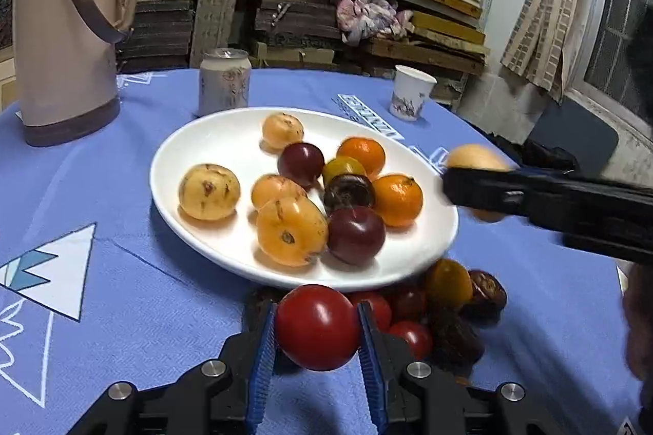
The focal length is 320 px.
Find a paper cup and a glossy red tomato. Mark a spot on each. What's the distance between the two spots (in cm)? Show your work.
Paper cup: pixel (414, 85), depth ≈ 46.2 cm
Glossy red tomato: pixel (317, 321), depth ≈ 10.2 cm
Gap in the image plane ≈ 31.0 cm
Depth gap = 46.2 - 10.2 = 36.0 cm
Total distance = √(gap in the image plane² + depth gap²) = √(31.0² + 36.0²) = 47.5 cm
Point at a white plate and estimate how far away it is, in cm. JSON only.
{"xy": [226, 138], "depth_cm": 30.4}
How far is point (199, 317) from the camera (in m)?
0.173
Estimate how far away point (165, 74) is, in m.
0.485
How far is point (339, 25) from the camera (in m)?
1.190
